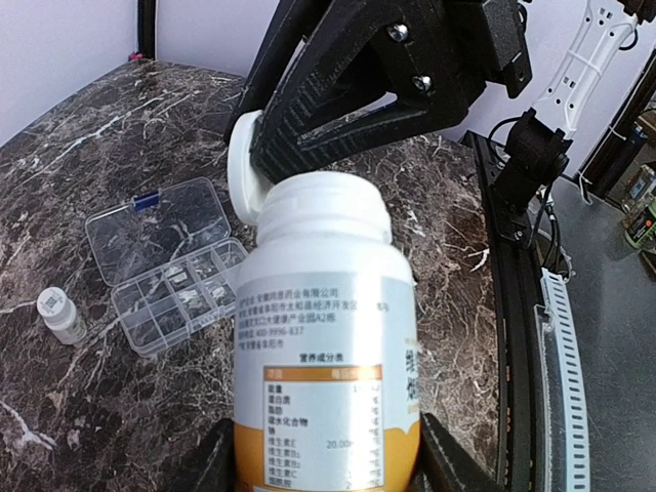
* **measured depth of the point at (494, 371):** 11.7 inches.
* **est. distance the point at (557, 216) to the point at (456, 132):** 10.5 inches.
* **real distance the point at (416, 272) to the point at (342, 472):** 12.5 inches.
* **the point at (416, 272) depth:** 14.3 inches.
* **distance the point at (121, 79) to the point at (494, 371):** 28.5 inches.
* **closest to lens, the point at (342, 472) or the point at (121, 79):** The point at (342, 472).
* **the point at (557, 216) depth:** 20.0 inches.
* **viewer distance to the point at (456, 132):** 25.7 inches.
